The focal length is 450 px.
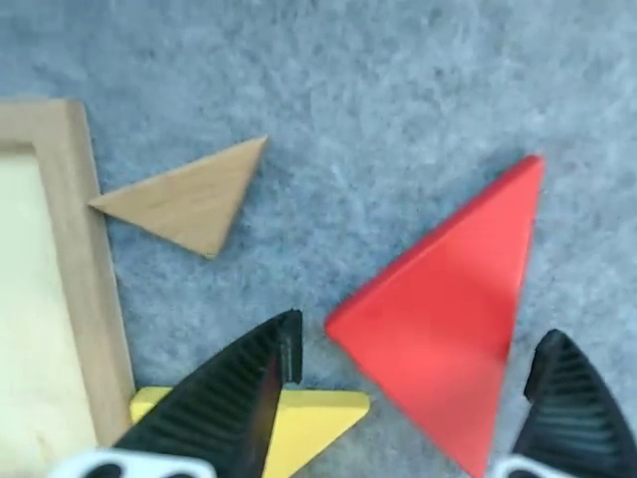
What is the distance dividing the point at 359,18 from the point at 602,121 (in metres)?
0.06

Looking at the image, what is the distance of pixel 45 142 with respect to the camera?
0.350 feet

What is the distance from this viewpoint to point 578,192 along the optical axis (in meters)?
0.11

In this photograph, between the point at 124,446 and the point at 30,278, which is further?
the point at 30,278

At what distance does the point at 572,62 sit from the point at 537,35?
0.40 inches

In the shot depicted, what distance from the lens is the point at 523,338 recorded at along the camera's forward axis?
123mm

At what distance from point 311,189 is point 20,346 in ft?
0.31

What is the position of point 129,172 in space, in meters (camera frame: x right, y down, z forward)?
(-0.051, -0.017, 0.116)

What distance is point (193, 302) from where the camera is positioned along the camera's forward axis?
4.96 inches

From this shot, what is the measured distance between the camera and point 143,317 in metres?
0.13

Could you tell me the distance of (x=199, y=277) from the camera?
0.406 feet

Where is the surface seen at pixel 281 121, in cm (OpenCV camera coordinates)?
(-1.2, -2.9, 11.1)

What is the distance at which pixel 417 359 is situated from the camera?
0.386ft

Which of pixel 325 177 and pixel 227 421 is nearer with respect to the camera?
pixel 227 421

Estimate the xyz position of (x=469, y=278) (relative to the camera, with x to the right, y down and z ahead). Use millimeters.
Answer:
(34, 10, 111)

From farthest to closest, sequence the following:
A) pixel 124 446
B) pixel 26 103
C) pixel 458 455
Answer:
pixel 458 455 > pixel 26 103 > pixel 124 446

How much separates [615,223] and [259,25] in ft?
0.33

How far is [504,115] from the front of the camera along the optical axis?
4.22 inches

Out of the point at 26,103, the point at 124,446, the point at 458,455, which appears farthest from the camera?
the point at 458,455

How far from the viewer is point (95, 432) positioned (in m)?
0.14

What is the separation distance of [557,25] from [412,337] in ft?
0.26

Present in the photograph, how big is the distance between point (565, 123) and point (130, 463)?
11.3cm

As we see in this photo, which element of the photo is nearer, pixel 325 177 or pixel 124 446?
pixel 124 446
